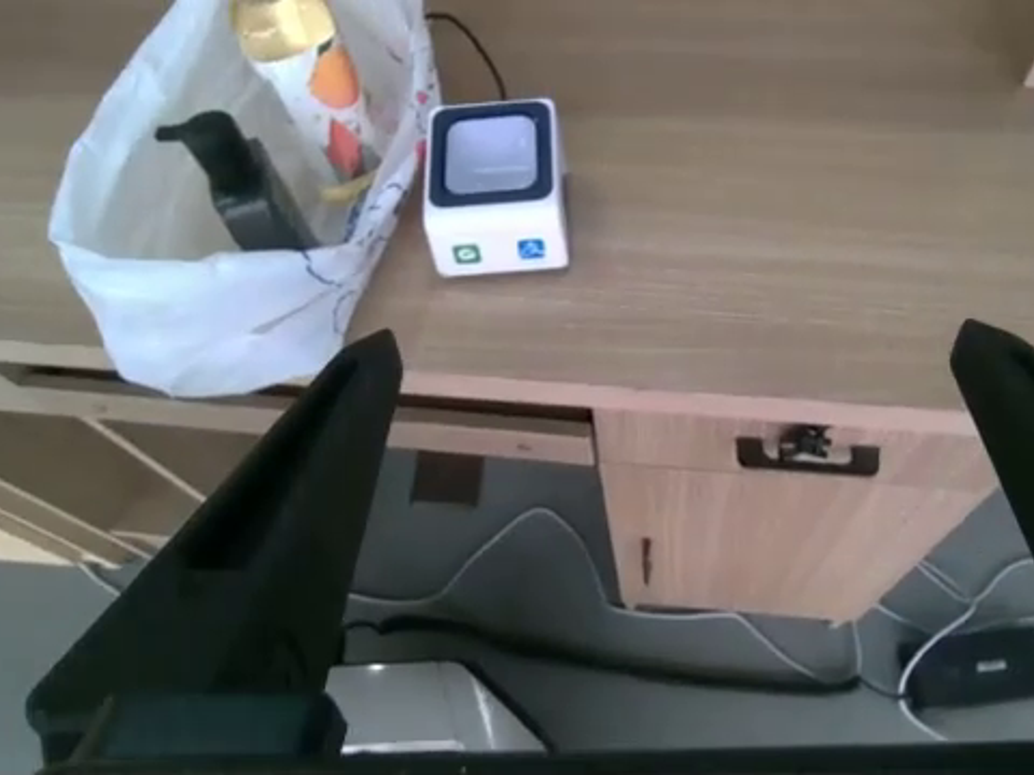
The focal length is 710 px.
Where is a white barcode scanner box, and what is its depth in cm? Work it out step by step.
Pixel: (494, 160)
Edges: (487, 105), (499, 272)
Apparent size = sqrt((499 - 487)**2 + (272 - 105)**2) = 167 px
True size ~ 12.6 cm
Depth = focal length * true size / apparent size = 710 * 12.6 / 167 = 53.6 cm
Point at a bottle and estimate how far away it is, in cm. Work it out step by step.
Pixel: (255, 203)
Edges: (214, 204), (271, 161)
Apparent size = sqrt((271 - 214)**2 + (204 - 161)**2) = 71 px
True size ~ 4.5 cm
Depth = focal length * true size / apparent size = 710 * 4.5 / 71 = 45.0 cm
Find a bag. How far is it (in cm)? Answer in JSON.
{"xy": [220, 319], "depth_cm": 42.7}
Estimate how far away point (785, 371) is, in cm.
46.8
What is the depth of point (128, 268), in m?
0.376
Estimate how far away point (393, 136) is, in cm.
57.4
